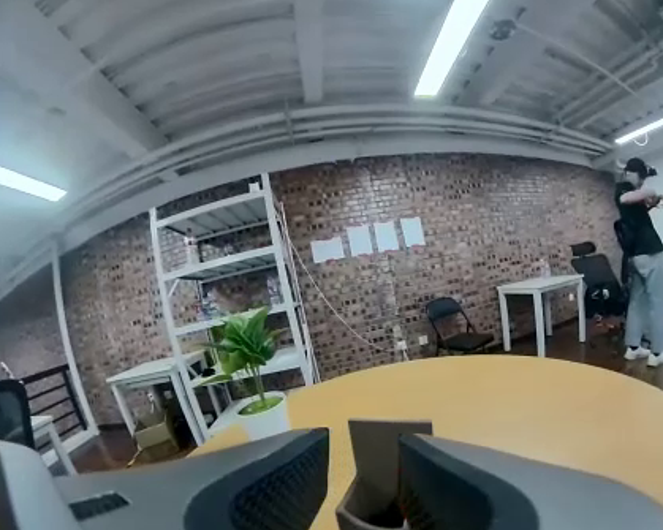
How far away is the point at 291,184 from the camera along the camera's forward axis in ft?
7.649

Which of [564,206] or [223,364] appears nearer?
[223,364]

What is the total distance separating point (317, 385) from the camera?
68.3 centimetres

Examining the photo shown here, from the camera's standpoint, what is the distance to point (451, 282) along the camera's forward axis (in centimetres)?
218.3

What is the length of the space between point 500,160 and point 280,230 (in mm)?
2647

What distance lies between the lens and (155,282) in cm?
223.5

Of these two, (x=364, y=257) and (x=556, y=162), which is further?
(x=556, y=162)

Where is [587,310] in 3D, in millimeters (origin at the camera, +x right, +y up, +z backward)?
(2632, -329, -1619)

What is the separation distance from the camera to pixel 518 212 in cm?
233.1

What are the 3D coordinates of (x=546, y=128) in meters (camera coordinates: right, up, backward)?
(2.408, 1.777, -2.067)

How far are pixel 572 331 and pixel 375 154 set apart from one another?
2.987m

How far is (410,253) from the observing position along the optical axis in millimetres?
2223

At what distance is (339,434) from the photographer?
381 mm

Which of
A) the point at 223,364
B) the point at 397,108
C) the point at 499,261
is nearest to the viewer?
the point at 223,364

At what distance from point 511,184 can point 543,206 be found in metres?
0.549

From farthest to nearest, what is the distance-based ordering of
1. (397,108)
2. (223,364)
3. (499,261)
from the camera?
(499,261) → (397,108) → (223,364)

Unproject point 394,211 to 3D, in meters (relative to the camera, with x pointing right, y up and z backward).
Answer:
(0.598, 0.534, -2.286)

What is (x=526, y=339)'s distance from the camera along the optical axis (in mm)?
2036

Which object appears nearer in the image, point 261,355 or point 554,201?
point 261,355

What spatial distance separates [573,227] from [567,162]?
99.6 centimetres

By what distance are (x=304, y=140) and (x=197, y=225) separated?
4.096ft

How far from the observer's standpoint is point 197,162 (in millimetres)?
2115

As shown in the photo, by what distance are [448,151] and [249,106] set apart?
2.029 meters
